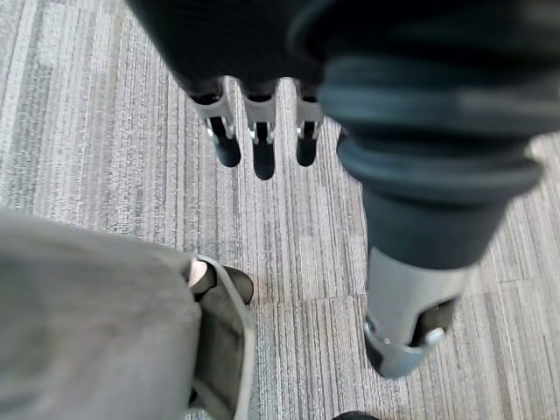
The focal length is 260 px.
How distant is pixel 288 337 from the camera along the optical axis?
15.81 inches

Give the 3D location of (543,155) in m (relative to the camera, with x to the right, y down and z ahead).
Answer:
(0.786, -0.191, 0.811)

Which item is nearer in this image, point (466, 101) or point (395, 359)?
point (466, 101)

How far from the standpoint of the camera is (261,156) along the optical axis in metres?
0.170

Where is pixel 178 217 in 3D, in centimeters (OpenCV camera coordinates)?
(-15.7, 0.0, 38.0)

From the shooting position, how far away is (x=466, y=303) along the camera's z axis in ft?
1.824

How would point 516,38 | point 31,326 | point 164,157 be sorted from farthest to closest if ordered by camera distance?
point 164,157 → point 31,326 → point 516,38

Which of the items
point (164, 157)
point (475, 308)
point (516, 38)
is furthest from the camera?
point (475, 308)

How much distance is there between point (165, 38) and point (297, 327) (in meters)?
0.409

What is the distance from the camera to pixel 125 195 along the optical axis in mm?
362

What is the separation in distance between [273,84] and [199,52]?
0.081 feet

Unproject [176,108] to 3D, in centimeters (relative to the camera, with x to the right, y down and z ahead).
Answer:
(-17.6, -17.2, 41.8)

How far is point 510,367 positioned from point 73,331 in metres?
0.789

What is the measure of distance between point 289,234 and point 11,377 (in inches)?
15.39

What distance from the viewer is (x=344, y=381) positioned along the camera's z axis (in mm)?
419

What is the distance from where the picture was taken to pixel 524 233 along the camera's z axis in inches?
27.05

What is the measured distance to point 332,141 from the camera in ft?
1.706

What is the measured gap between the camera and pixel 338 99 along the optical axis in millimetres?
52

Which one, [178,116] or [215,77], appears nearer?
[215,77]

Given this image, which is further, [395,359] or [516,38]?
[395,359]

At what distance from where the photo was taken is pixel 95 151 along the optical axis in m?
0.362

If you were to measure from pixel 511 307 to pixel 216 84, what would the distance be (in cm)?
78.7

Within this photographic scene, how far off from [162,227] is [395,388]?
1.508 feet
